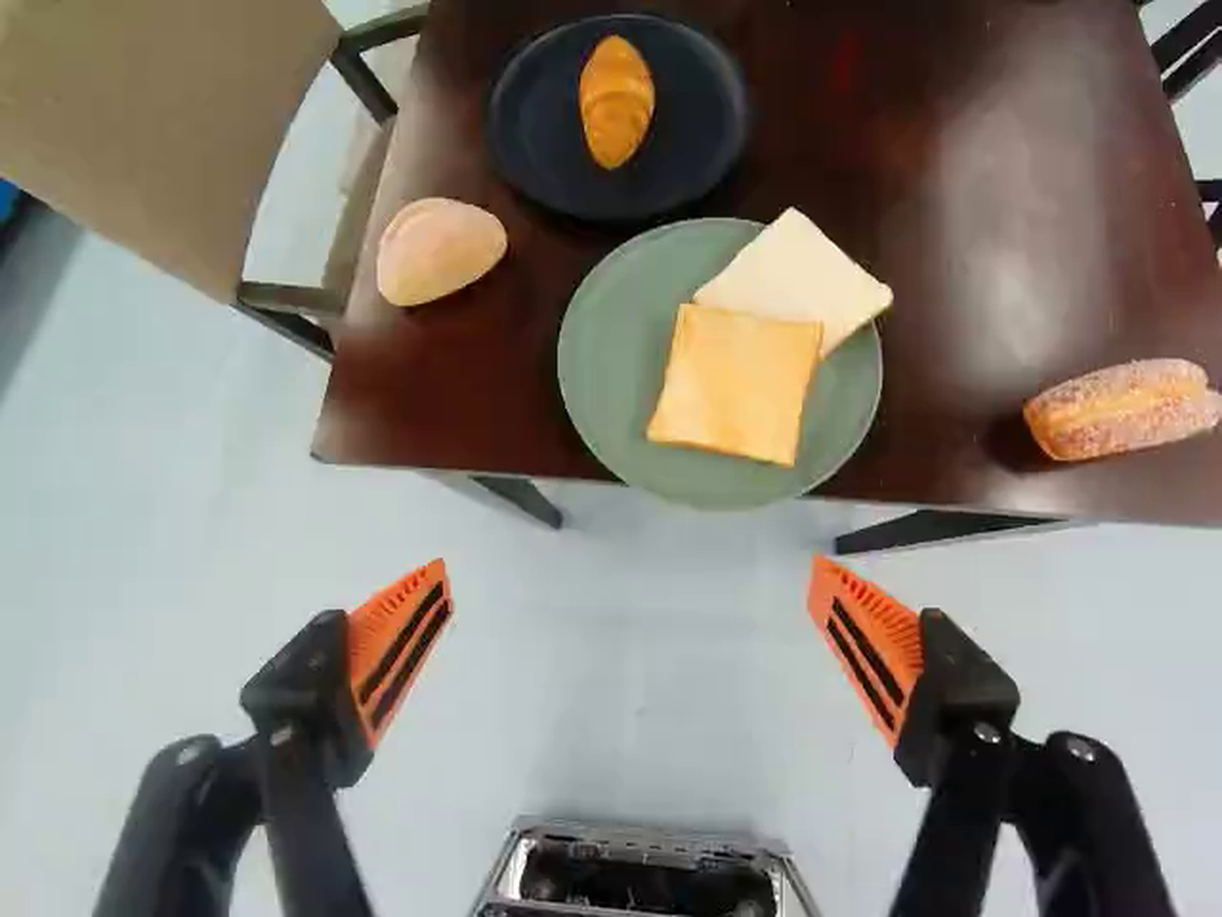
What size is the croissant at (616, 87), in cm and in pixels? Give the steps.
Physical size ≈ 12.7 cm
Endpoints: (616, 35), (616, 167)
Size in the image = 167 - 35 = 132 px
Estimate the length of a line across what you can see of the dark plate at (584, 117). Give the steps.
Physical size ≈ 24.8 cm
Endpoints: (487, 117), (747, 117)
Size in the image = 747 - 487 = 260 px
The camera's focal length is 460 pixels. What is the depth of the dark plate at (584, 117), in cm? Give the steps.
Depth = focal length · physical size / size in the image = 460 · 24.8 / 260 = 43.9 cm
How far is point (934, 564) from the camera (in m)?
1.04
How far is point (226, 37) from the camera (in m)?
0.53
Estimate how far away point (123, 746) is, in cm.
102.9
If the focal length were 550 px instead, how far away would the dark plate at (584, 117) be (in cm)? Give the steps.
Depth = focal length · physical size / size in the image = 550 · 24.8 / 260 = 52.5 cm
